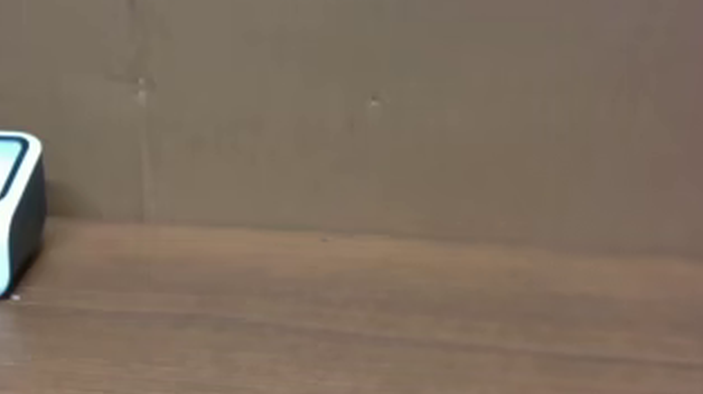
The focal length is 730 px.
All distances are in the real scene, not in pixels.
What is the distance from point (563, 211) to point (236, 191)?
26.8 cm

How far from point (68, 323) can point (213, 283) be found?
0.367ft

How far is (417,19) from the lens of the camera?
0.57 m

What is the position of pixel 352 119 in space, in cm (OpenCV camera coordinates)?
(-0.2, -6.1, 59.5)

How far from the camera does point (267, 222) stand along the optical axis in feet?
2.06

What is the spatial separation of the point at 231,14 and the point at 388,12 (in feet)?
0.39

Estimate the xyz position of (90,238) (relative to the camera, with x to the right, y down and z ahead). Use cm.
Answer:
(-21.8, 3.4, 58.3)

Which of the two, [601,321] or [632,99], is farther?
[632,99]

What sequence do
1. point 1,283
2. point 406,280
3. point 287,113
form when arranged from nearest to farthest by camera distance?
point 1,283 → point 406,280 → point 287,113

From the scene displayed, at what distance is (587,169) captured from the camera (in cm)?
60.7

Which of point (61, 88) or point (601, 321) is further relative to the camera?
point (61, 88)

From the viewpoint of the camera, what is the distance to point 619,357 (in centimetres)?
48.2

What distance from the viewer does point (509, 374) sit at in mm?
452

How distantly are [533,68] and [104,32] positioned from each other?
13.17 inches

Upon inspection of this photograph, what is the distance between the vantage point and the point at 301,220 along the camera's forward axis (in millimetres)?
626

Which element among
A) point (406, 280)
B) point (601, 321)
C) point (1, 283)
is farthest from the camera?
point (406, 280)

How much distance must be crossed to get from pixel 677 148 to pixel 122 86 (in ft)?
1.44

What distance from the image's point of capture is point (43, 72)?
0.58 m

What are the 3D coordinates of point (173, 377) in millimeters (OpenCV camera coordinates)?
(-106, 107, 417)

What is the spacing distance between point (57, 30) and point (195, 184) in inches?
6.66

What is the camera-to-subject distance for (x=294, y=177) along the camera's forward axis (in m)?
0.61

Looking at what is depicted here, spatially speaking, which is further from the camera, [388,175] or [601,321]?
[388,175]

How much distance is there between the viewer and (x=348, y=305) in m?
0.52
